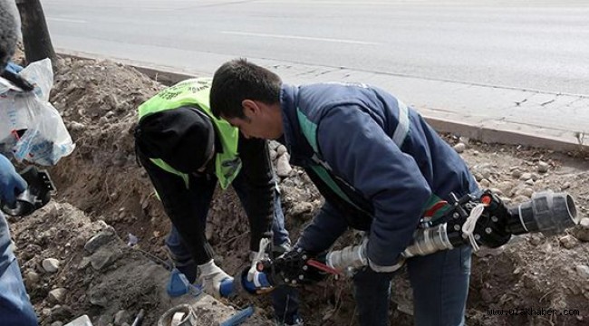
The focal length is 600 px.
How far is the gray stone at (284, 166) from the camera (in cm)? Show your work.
Opposite edges: (283, 153), (286, 177)
Physical size ≈ 16.5 cm
Size in pixels = sqrt((286 - 283)^2 + (177 - 153)^2) = 24 px
Distance from the camera = focal length * physical size / size in pixels = 600 * 16.5 / 24 = 412.5 cm
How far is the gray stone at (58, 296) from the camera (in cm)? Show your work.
Opposite edges: (47, 295), (65, 295)
Physical size ≈ 11.1 cm
Size in pixels = 65 - 47 = 18 px
Distance from the camera = focal length * physical size / size in pixels = 600 * 11.1 / 18 = 370.0 cm
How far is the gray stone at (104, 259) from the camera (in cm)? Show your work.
Opposite edges: (91, 265), (113, 251)
Physical size ≈ 17.3 cm
Size in pixels = sqrt((113 - 91)^2 + (265 - 251)^2) = 26 px
Distance from the camera = focal length * physical size / size in pixels = 600 * 17.3 / 26 = 399.2 cm
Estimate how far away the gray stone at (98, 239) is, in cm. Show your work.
Opposite edges: (85, 250), (114, 229)
Physical size ≈ 24.1 cm
Size in pixels = sqrt((114 - 85)^2 + (250 - 229)^2) = 36 px
Distance from the camera = focal length * physical size / size in pixels = 600 * 24.1 / 36 = 401.7 cm
